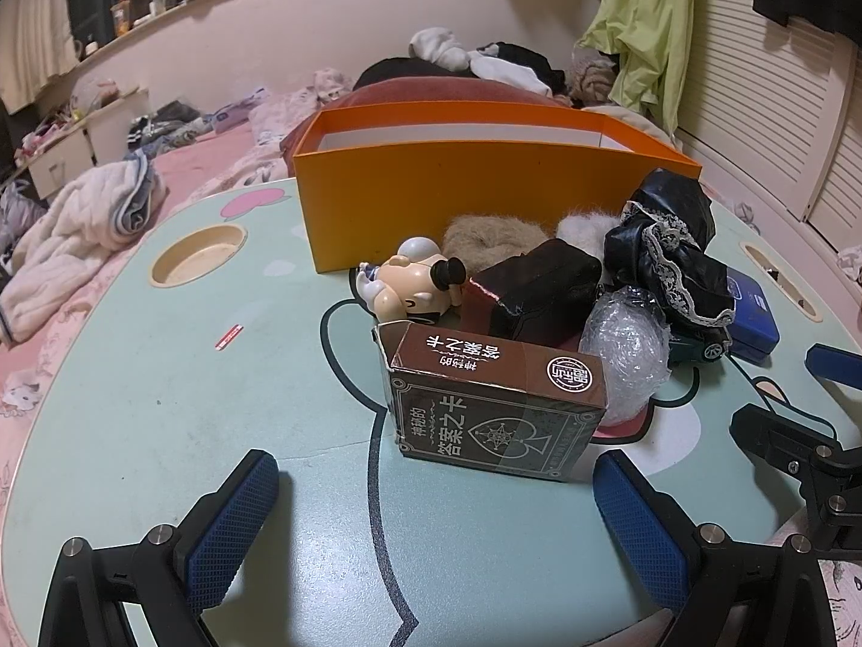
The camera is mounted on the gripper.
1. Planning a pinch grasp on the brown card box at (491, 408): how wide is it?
0.056 m.
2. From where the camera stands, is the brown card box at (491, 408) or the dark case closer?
The brown card box.
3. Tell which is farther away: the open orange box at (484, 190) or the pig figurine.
The open orange box.
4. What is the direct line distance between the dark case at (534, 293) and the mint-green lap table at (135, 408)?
0.178 m.
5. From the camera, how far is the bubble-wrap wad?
0.109 m.
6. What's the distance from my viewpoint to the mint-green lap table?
0.128 m.
